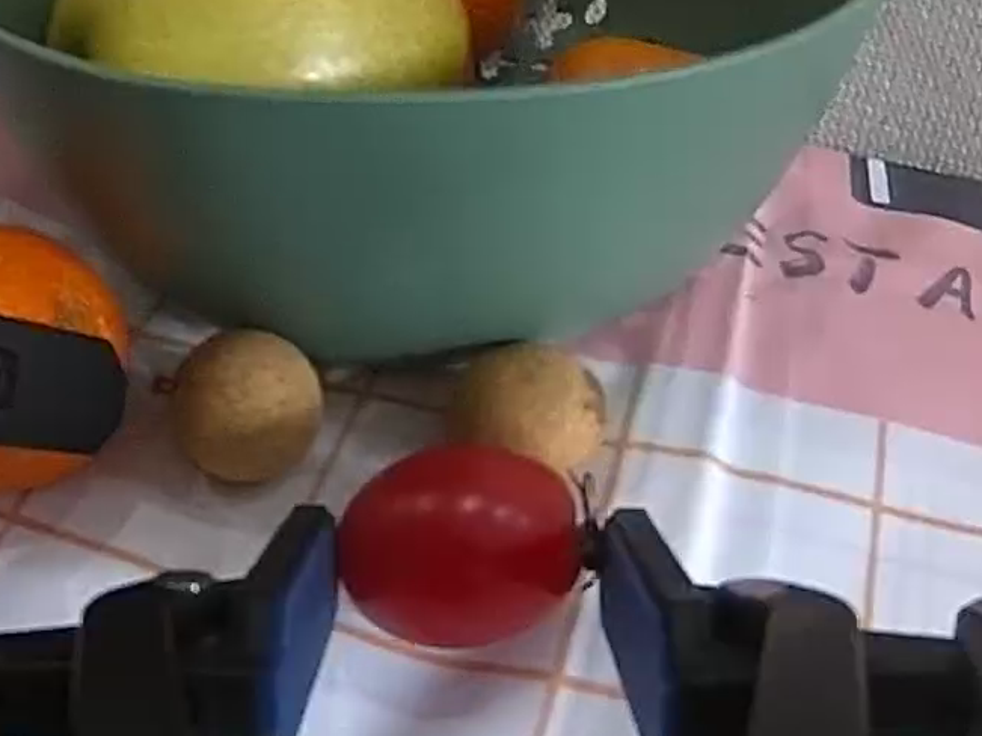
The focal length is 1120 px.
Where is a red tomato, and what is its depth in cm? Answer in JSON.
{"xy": [460, 545], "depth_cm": 13.4}
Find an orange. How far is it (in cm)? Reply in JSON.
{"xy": [38, 281], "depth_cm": 17.3}
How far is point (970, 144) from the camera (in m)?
0.300
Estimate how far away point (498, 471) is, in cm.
14.0
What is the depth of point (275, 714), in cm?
9.1
